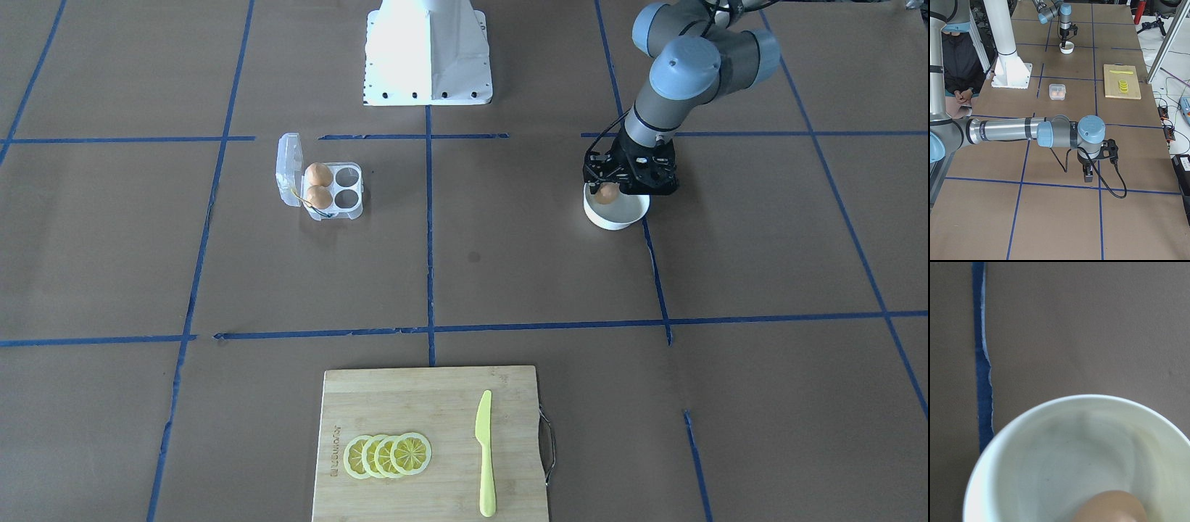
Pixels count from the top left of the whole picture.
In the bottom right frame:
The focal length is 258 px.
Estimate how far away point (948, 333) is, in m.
0.16
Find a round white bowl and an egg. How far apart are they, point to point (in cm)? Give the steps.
Round white bowl: pixel (1034, 451), depth ≈ 16.0 cm
Egg: pixel (1111, 510), depth ≈ 15.1 cm
Offset in the image plane ≈ 5.7 cm
Depth offset = 16.0 − 15.1 = 0.9 cm
Distance = √(offset in the image plane² + depth offset²) = √(5.7² + 0.9²) = 5.8 cm
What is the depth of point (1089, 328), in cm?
16.5
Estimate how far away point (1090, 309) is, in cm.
16.4
